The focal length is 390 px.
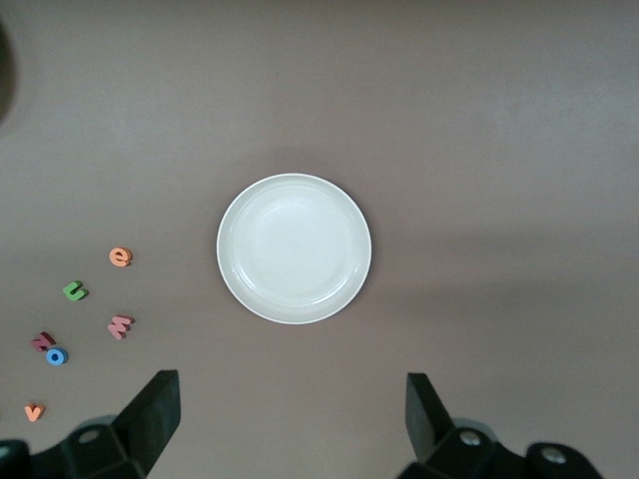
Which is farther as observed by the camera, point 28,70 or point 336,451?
point 336,451

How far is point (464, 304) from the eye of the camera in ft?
1.734

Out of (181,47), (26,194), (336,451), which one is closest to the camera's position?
(181,47)

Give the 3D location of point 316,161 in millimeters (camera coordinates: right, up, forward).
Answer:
(-8, 103, 498)

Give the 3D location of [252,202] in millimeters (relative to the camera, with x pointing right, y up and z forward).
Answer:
(-90, 50, 497)

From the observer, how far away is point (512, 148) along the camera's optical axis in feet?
1.602

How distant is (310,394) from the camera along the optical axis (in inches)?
22.05

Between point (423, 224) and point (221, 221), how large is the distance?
26.9 centimetres

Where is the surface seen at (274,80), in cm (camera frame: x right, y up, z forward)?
(-6.0, 20.1, 48.0)

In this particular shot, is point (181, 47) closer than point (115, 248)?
Yes

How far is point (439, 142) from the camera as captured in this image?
1.606 ft

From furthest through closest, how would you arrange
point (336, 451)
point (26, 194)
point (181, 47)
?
point (336, 451) → point (26, 194) → point (181, 47)

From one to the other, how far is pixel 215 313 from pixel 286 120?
28.0 centimetres

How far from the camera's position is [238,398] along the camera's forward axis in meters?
0.565

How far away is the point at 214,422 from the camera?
574 millimetres

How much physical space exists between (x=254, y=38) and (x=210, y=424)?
54.1 cm

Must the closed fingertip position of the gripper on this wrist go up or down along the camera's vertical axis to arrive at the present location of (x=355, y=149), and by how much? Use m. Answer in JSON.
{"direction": "up", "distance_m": 0.177}

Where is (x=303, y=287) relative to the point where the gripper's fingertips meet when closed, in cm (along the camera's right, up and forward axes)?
(-1.5, -0.4, 36.2)

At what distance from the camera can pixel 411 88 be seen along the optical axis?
478 millimetres

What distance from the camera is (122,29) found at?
47.4 cm

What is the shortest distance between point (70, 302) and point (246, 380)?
273 millimetres

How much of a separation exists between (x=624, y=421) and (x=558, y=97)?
1.541 feet

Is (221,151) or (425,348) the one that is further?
(425,348)

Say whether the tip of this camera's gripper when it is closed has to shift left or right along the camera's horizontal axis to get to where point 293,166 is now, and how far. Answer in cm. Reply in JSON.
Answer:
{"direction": "left", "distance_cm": 2.7}

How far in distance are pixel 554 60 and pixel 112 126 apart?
22.11 inches

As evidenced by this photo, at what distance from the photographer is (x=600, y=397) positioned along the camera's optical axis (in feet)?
1.800

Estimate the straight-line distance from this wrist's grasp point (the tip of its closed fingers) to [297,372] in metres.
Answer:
0.412
